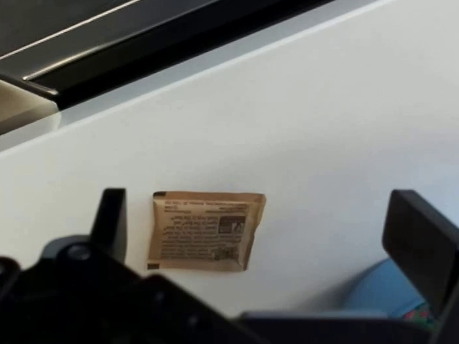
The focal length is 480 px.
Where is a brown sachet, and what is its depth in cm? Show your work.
Position in the image: (205, 230)
Endpoints: (152, 229), (255, 232)
Apparent span = sqrt((255 - 152)^2 + (232 - 229)^2) = 103 px
True span ≈ 5.6 cm
Depth = focal length * true span / apparent span = 480 * 5.6 / 103 = 26.1 cm
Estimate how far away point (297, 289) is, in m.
0.286
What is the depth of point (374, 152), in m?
0.256
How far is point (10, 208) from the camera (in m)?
0.262
